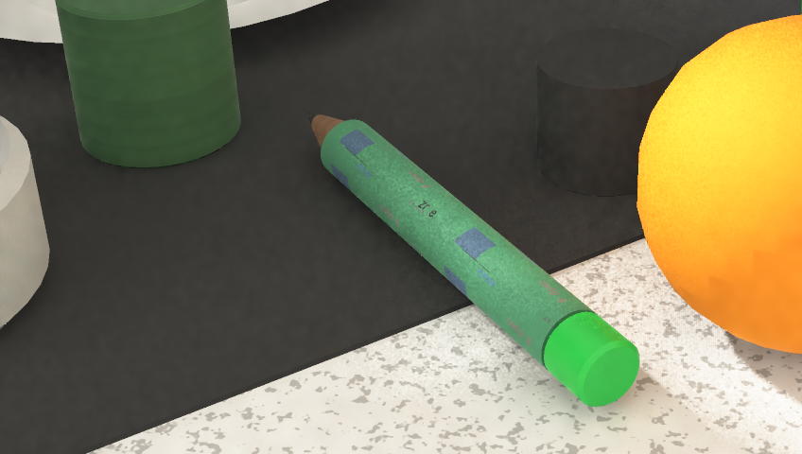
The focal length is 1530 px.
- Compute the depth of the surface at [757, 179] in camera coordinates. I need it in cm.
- 30.3 centimeters.
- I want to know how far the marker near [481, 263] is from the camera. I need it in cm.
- 34.9 centimeters.
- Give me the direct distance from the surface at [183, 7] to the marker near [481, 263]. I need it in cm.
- 11.5 centimeters.
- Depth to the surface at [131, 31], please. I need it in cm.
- 40.1 centimeters.
